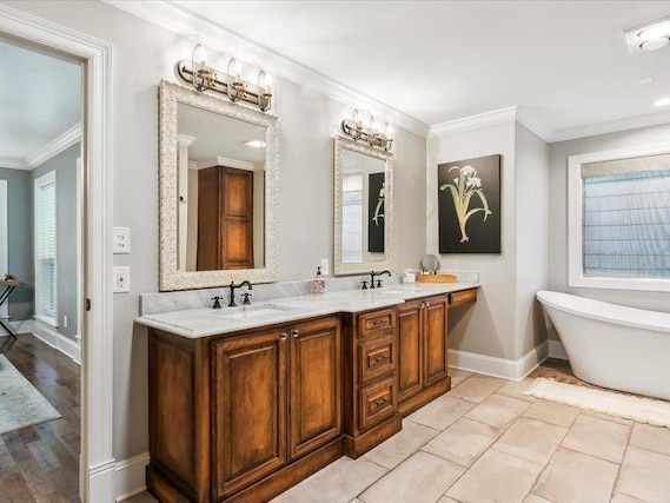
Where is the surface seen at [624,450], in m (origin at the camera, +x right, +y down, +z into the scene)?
(1.78, 1.22, 2.47)

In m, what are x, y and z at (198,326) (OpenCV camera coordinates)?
(-0.61, 0.34, 1.77)

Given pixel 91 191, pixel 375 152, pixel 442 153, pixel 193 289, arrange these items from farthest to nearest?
pixel 442 153 → pixel 375 152 → pixel 193 289 → pixel 91 191

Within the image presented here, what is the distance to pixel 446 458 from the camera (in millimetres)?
2357

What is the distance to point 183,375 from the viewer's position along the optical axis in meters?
1.81

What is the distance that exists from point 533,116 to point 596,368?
7.97 feet

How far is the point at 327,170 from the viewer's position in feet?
10.4

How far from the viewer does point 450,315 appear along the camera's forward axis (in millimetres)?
4209

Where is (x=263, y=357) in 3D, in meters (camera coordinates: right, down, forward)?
(-0.35, 0.52, 1.93)

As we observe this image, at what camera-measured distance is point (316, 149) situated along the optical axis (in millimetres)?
3082

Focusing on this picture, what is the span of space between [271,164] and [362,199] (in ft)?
3.43

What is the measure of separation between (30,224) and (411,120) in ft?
19.0

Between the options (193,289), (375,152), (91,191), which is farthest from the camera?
(375,152)

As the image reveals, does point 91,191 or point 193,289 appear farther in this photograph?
point 193,289

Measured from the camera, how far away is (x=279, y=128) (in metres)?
2.78

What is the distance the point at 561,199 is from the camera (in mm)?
4536

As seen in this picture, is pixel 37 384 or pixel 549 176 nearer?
pixel 37 384

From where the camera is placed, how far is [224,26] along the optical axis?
7.69 feet

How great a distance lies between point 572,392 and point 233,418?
3.00 m

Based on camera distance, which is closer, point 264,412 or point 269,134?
point 264,412

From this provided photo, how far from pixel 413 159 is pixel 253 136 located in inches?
82.7

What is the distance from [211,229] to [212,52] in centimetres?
106

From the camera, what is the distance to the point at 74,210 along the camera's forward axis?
4661mm
